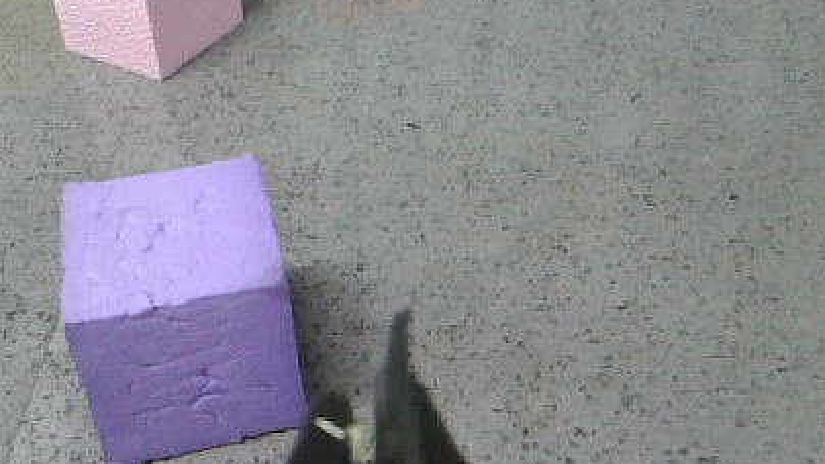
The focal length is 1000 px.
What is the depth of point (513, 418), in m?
0.295
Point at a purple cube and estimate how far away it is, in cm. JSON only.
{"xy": [180, 328], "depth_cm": 26.4}
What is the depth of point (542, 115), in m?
0.416
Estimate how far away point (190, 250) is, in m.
0.274
